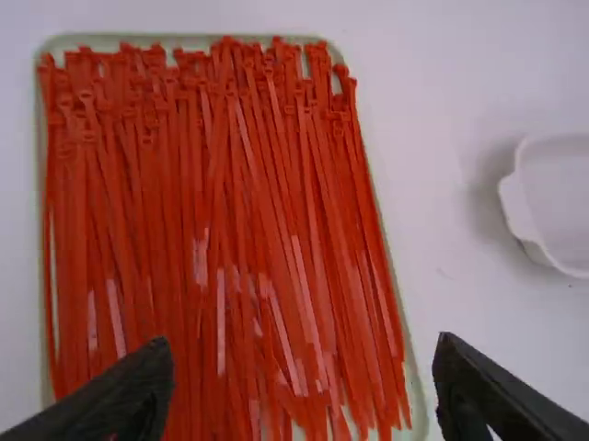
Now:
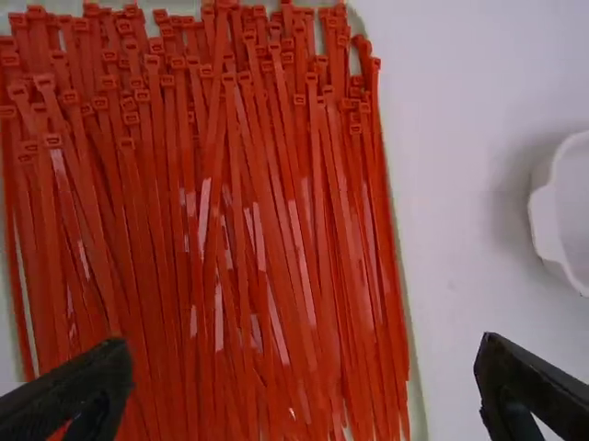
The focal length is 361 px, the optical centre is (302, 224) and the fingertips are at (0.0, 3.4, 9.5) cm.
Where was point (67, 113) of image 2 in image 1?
[101, 119]
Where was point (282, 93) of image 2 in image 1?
[275, 105]
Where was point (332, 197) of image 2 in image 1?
[322, 192]
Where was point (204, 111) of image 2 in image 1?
[210, 119]
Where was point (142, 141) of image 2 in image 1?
[160, 141]
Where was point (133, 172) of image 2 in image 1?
[151, 164]
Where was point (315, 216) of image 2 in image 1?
[307, 210]
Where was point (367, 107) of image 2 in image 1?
[348, 117]
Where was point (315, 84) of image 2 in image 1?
[302, 98]
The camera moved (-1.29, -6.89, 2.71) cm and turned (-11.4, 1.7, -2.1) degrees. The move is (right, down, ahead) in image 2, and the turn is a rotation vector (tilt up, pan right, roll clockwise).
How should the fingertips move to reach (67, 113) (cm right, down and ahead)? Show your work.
Same point in image 1: (101, 119)
Lens distortion: small
With the camera's turn undone = (101, 119) rotated by (11.4, -1.7, 2.1) degrees = (74, 24)
Parallax in y = 24 - 113 = -89 px
Pixels from centre = 24 - 224 = -200 px
Depth = (focal length * move down - pixels from centre * move ahead) / parallax = (361 * (-6.89) - (-200) * 2.71) / (-89) = (-2487.29 - (-542)) / (-89) = -1945.29 / (-89) = 21.9 cm
Right of the camera ≈ -14.5 cm
Down from the camera ≈ -6.8 cm
From the fingertips = (right, down, depth) - fingertips = (-14.5, -6.8, 21.9) - (0.0, 3.4, 9.5) = (-14.5, -10.2, 12.4) cm
Would closing now pinch that exact spot? no
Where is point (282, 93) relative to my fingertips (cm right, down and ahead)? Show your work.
Same point in image 1: (275, 105)
Lens distortion: small
With the camera's turn undone = (275, 105) rotated by (11.4, -1.7, 2.1) degrees = (267, 17)
Parallax in y = 17 - 93 = -76 px
Pixels from centre = 17 - 224 = -207 px
Depth = (focal length * move down - pixels from centre * move ahead) / parallax = (361 * (-6.89) - (-207) * 2.71) / (-76) = (-2487.29 - (-560.97)) / (-76) = -1926.32 / (-76) = 25.3 cm
Right of the camera = (x - centre x) * depth / focal length = (282 - 302) * 25.3 / 361 = -1.4 cm
Down from the camera = (y - centre y) * depth / focal length = (93 - 224) * 25.3 / 361 = -9.2 cm
From the fingertips = (right, down, depth) - fingertips = (-1.4, -9.2, 25.3) - (0.0, 3.4, 9.5) = (-1.4, -12.6, 15.8) cm
Would closing now pinch that exact spot? no
